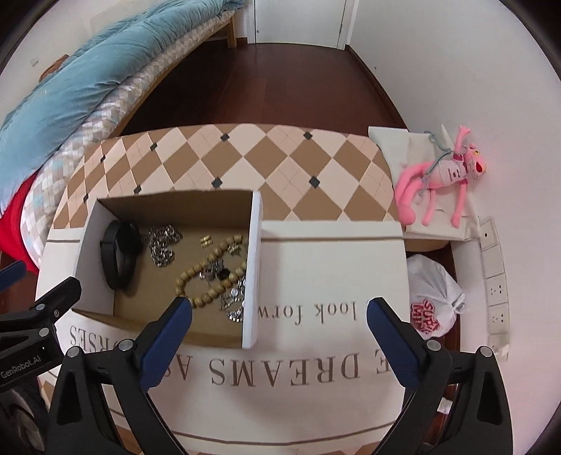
which one closer to camera, the spot at column 311, row 108 or the white plastic bag at column 433, row 297? Answer: The white plastic bag at column 433, row 297
Please tell me the depth of the spot at column 124, row 235 as seen from the camera. Answer: 19.0 centimeters
What distance separates the pink plush toy at column 438, row 182 from the camera? Answer: 54.9 centimeters
camera to the spot at column 291, row 311 distance pls Answer: 20.8 centimeters
Kindly provide the distance between the pink plush toy at column 438, row 182 and the white plastic bag at column 433, row 297. Answer: 36.8 centimeters
